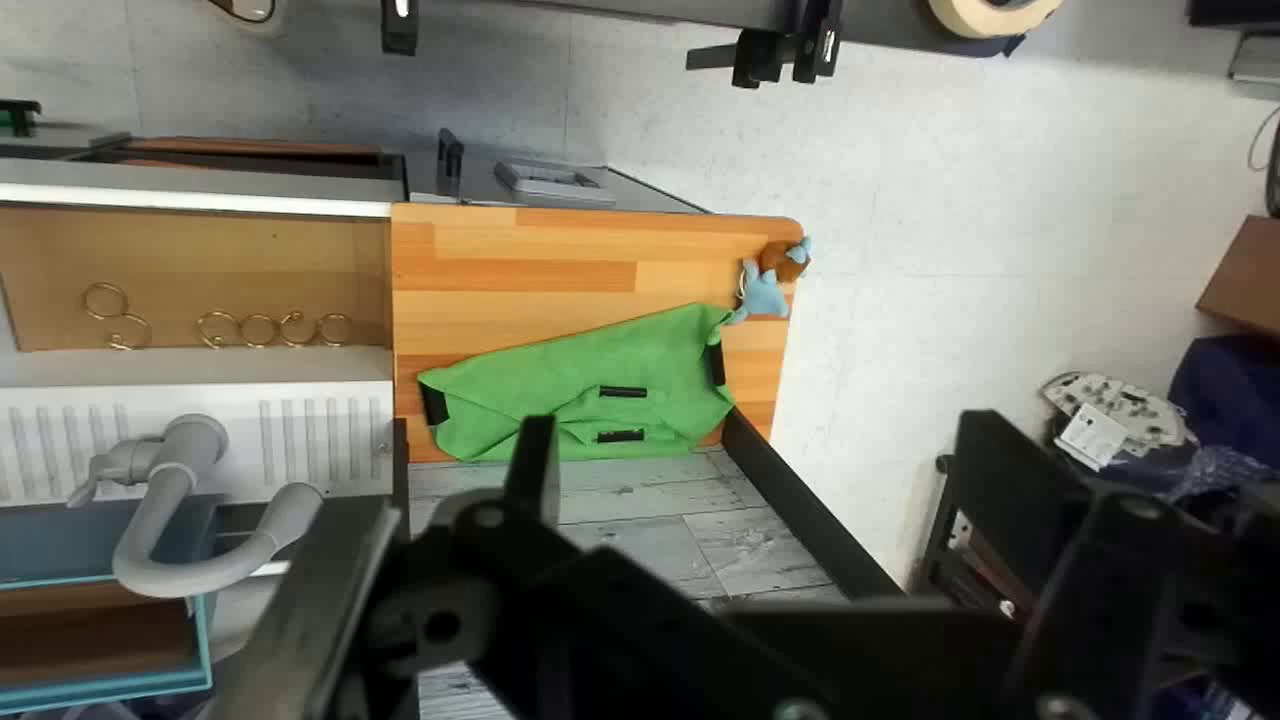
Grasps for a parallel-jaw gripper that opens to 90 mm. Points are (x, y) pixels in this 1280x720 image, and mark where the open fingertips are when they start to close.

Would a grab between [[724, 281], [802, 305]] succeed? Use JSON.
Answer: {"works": true}

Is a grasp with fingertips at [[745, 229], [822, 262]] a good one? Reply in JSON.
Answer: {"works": false, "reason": "slips"}

